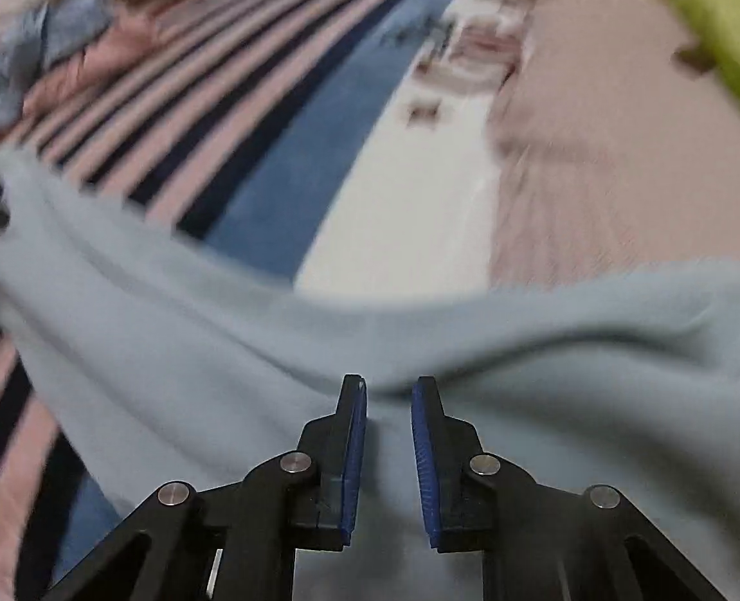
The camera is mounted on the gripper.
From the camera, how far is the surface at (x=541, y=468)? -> Around 12.5 cm
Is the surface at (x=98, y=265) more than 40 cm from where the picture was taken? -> No
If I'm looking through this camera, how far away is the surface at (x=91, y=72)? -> Around 34.4 cm
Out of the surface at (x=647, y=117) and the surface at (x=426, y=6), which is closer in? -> The surface at (x=647, y=117)
